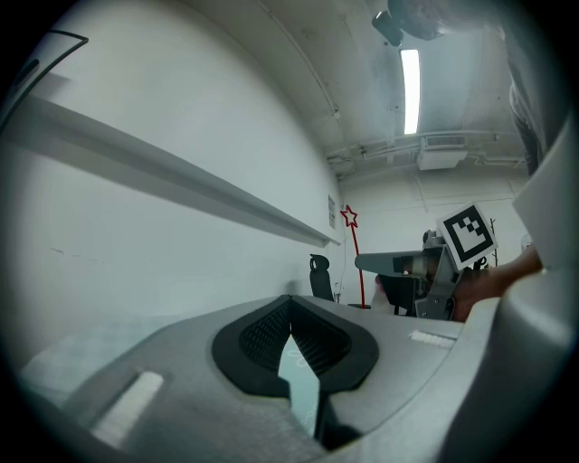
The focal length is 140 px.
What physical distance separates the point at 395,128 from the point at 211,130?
103.89 inches

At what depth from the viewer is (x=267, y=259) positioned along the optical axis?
44.16 inches

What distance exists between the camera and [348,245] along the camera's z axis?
2.62 m

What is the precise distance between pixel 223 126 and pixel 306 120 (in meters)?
1.56

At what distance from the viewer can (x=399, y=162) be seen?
2.27 meters

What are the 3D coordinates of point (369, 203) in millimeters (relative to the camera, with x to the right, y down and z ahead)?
(1648, -564, 2574)

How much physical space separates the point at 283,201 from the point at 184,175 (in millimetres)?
728

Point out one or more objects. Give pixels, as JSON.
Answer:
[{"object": "star stick", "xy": [349, 218]}]

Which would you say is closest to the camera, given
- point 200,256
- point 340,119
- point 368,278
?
point 200,256

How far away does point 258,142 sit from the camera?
894 millimetres

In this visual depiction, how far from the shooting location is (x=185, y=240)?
0.61 m

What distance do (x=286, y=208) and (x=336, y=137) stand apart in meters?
1.78

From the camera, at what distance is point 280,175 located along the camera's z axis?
1100 millimetres

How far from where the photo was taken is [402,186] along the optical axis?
2.25 m

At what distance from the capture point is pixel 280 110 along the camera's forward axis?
117.5cm

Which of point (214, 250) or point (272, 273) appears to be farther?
point (272, 273)

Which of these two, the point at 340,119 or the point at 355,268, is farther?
the point at 355,268

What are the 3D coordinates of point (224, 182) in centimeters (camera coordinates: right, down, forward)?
(-35.1, -26.0, 67.5)
